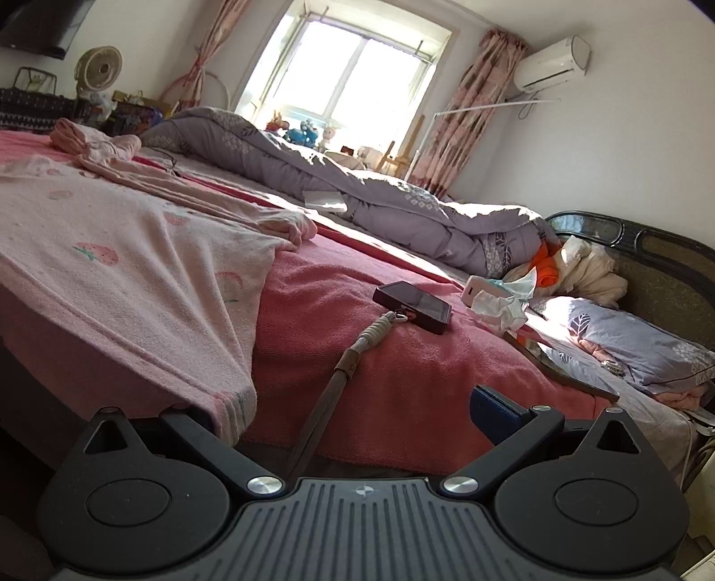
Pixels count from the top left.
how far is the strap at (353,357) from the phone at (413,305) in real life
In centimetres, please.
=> ~10.8 centimetres
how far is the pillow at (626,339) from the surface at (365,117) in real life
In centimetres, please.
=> ~317.9 centimetres
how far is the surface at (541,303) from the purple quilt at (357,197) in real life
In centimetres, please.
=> ~75.4 centimetres
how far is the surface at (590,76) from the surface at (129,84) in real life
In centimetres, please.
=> ~327.9 centimetres
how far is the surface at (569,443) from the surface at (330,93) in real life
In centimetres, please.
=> ~366.6 centimetres
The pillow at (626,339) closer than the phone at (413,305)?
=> Nope
